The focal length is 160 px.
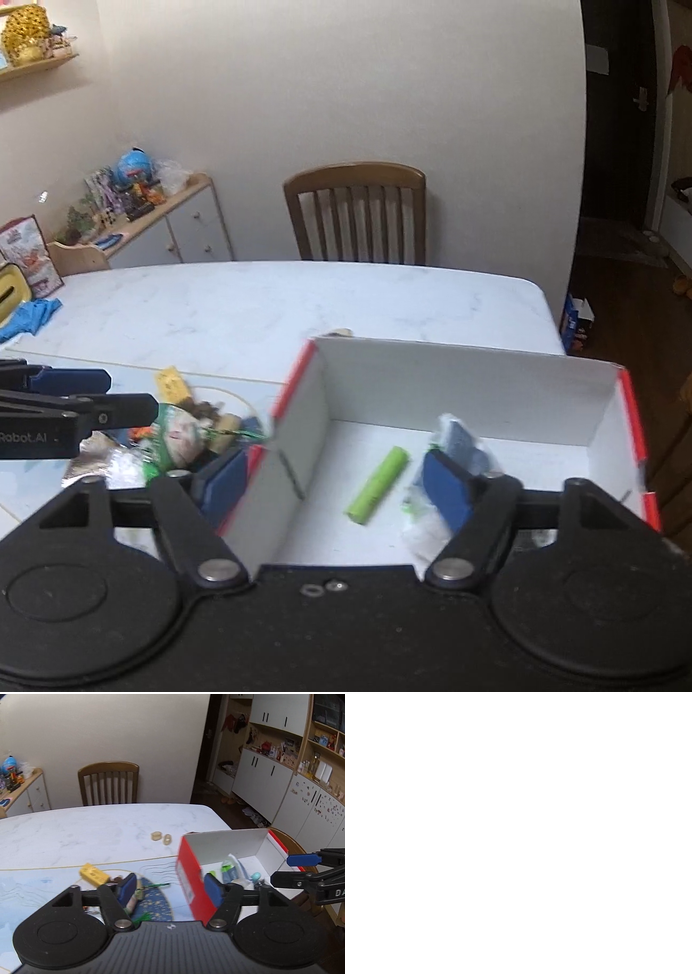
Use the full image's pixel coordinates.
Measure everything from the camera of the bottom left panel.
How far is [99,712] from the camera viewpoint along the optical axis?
78.7cm

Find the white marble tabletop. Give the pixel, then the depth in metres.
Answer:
[90, 831], 0.469 metres

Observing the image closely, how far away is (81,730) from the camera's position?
82.7 cm

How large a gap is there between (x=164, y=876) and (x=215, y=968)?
352 millimetres

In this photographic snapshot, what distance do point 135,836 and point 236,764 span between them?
2.767 metres

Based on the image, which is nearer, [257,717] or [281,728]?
[281,728]

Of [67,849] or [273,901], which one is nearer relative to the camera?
[273,901]

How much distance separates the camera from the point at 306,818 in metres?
1.348

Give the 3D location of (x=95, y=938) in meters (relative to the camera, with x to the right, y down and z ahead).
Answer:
(-0.028, 0.037, 0.046)

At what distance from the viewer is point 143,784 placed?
127.9 cm

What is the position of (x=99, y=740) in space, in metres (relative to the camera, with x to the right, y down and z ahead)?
(-0.518, -0.699, 0.927)

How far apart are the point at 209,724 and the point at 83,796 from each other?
2.684 m

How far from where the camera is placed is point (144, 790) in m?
1.318

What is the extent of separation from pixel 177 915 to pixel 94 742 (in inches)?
46.88

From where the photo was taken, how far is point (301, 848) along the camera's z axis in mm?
501

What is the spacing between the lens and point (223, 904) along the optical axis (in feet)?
0.244

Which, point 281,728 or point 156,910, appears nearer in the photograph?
point 156,910

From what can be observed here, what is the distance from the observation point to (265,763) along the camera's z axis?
178.8 centimetres
